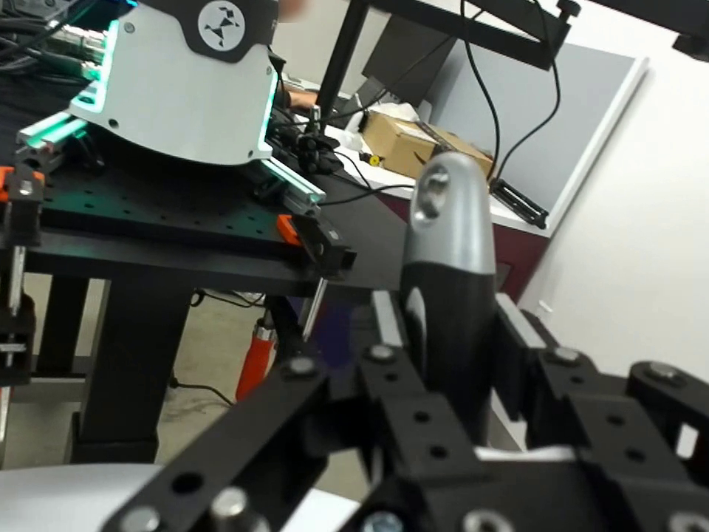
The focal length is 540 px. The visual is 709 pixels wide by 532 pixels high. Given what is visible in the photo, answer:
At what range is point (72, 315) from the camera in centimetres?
125.1

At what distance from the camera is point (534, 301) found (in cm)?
186.6

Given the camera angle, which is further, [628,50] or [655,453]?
[628,50]

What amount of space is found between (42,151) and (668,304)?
152.0cm

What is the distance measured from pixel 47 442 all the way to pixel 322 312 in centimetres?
107.6

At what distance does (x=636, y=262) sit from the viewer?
5.111 feet

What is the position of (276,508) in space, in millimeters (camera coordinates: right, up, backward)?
(-14, -43, -97)

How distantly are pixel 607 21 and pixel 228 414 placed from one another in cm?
202.5

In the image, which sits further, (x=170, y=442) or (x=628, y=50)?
(x=628, y=50)

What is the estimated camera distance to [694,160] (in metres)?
1.455

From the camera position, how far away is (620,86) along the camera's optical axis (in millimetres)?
1629

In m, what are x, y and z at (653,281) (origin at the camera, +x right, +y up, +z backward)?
(0.817, -0.042, -1.507)

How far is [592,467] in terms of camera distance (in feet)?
0.293

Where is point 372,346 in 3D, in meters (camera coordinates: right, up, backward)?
(0.004, -0.019, -0.131)

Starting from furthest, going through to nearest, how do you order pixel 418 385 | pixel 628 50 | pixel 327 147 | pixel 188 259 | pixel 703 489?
pixel 628 50 → pixel 327 147 → pixel 188 259 → pixel 418 385 → pixel 703 489

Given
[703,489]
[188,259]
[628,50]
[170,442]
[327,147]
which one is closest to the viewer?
[703,489]

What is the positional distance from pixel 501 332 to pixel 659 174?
64.07 inches

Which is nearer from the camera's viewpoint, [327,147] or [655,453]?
[655,453]

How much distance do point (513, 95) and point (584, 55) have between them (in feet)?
0.977

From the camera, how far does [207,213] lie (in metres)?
0.428

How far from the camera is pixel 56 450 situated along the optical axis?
46.55 inches

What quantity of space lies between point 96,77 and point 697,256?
4.789 ft

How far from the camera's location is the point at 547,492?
8.9 cm
